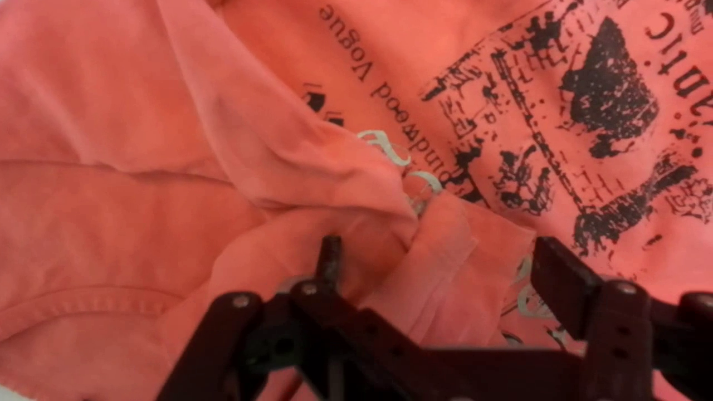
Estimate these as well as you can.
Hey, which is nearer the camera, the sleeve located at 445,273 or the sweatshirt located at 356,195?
the sweatshirt
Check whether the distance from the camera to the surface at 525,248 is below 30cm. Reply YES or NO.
YES
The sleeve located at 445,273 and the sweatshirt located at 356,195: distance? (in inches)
2.2in
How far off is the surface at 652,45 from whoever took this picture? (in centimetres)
16.3cm
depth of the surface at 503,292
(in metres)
0.195m
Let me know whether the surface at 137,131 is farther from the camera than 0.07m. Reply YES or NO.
YES
